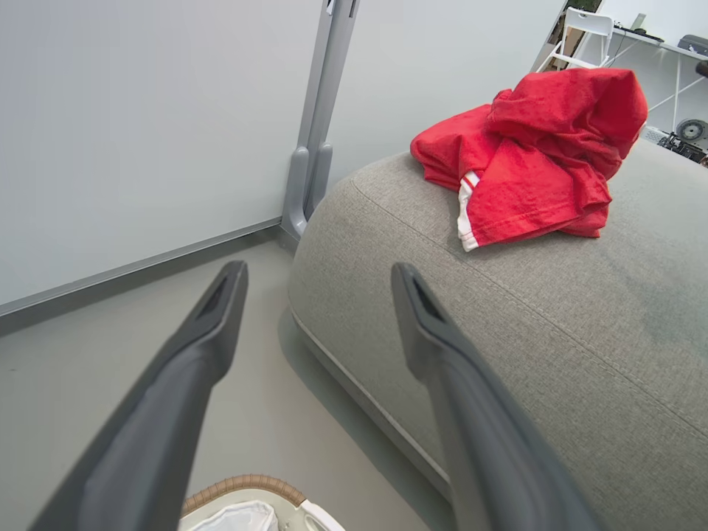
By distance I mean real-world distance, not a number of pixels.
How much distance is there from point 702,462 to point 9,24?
688mm

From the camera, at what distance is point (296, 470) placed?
1.556ft

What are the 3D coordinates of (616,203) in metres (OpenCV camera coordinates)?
(0.321, -0.077, 0.470)

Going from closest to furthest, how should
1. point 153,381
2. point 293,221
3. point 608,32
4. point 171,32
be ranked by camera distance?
point 153,381 → point 171,32 → point 293,221 → point 608,32

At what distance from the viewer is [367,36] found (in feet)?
2.126

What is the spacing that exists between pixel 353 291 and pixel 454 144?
193 millimetres

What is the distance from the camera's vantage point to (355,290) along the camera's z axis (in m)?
0.416

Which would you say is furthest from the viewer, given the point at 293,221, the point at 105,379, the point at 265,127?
the point at 293,221

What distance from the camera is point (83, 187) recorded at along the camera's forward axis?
1.395ft

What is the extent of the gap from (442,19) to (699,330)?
74.5 centimetres

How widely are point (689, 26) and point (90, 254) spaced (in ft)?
13.126

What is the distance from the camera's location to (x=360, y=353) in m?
0.438

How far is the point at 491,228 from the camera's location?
0.342 meters

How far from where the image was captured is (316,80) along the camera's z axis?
62.3 cm

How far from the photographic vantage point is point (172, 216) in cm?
56.0

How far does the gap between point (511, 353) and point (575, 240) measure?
145 mm

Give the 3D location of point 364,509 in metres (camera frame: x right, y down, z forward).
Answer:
(0.014, 0.313, 0.466)

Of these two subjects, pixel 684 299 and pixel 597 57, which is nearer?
pixel 684 299

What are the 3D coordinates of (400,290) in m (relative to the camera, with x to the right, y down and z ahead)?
(0.013, 0.007, 0.102)

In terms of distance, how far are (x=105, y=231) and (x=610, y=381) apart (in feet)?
2.002

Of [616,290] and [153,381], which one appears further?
[616,290]

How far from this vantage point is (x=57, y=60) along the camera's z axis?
1.080ft

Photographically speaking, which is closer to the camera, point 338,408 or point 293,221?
point 338,408
